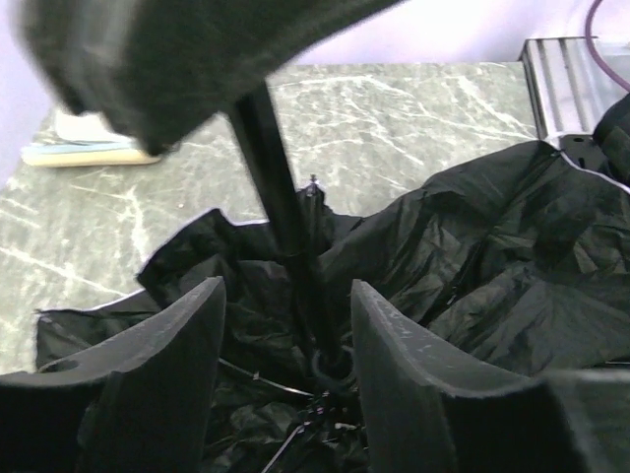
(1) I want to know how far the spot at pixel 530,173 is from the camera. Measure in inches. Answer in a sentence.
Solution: The spot at pixel 530,173 appears at a camera distance of 17.7 inches.
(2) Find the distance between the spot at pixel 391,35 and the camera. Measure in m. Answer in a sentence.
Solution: Measured from the camera, the spot at pixel 391,35 is 0.617 metres away.
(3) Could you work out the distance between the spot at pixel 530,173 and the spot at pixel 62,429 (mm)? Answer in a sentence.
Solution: In the real scene, the spot at pixel 530,173 and the spot at pixel 62,429 are separated by 481 millimetres, point to point.
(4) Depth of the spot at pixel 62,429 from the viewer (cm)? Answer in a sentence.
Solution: Along the camera's viewing axis, the spot at pixel 62,429 is 5.3 centimetres out.
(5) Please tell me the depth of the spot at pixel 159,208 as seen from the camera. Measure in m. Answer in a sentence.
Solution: The distance between the lens and the spot at pixel 159,208 is 0.530 metres.
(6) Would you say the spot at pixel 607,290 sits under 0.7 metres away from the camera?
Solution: yes
